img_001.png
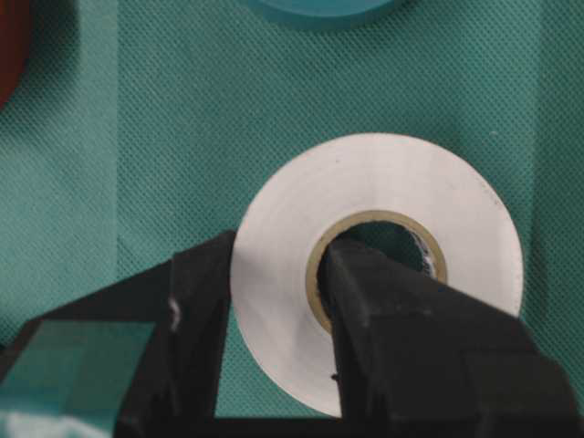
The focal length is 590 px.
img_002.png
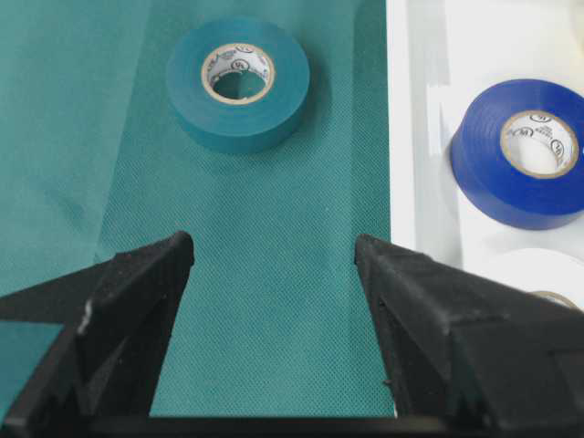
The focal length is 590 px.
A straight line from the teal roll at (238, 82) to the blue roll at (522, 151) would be 6 in long.
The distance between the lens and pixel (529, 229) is 11 in.
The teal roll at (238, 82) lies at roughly 13 in from the camera.
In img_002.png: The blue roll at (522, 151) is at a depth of 12 in.
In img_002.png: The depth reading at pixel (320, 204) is 12 in.
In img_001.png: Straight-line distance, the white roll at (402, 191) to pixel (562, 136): 2 in.
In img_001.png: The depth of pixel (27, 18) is 7 in.
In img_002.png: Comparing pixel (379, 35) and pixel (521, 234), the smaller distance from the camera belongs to pixel (521, 234).
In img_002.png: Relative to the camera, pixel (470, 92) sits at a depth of 13 in.
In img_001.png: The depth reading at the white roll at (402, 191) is 6 in.
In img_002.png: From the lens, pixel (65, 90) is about 12 in away.
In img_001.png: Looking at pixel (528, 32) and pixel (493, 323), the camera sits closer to pixel (493, 323).
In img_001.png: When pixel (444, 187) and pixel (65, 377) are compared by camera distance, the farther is pixel (444, 187).
